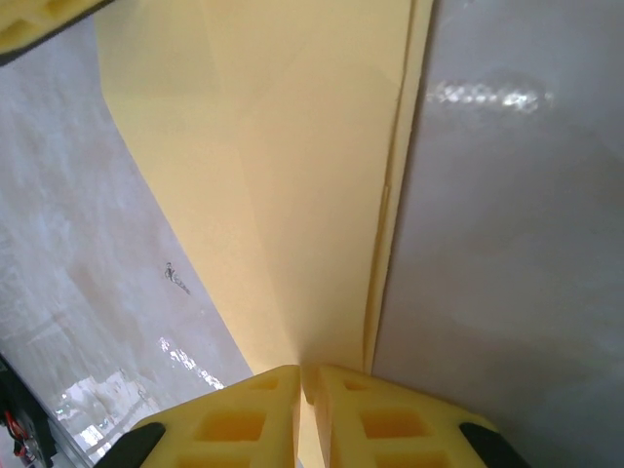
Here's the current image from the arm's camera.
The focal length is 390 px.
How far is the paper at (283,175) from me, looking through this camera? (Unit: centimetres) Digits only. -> 7.8
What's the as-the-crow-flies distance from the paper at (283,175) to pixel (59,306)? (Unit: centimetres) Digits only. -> 18.3
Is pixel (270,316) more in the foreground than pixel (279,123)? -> No.
